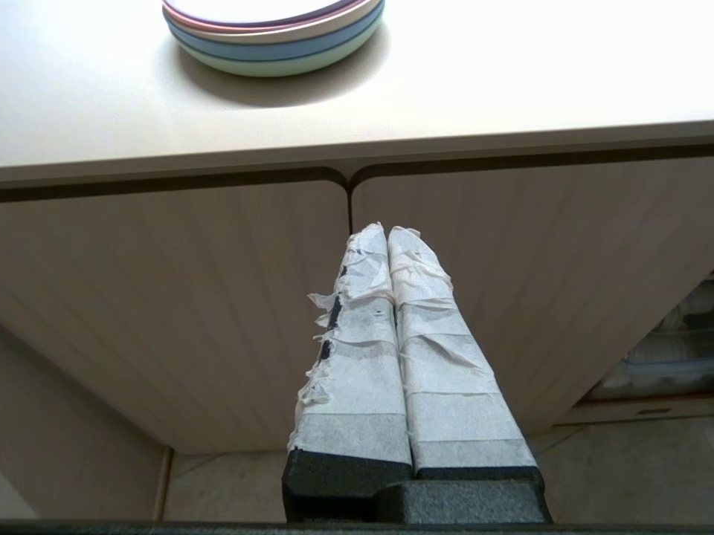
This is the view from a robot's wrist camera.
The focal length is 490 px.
> Would you say the spot at 268,363 is behind the closed cupboard doors located at 167,298, depth-wise, from the camera's view? Write 1 for yes and 0 for no.
1
> I'm checking: the spot at 596,287 further than 30 centimetres from the camera? Write 1 for yes and 0 for no.
1
> Camera distance of the spot at 305,46?
Roughly 38.5 centimetres
> How far back from the lens is the spot at 318,142?
Roughly 37.6 centimetres
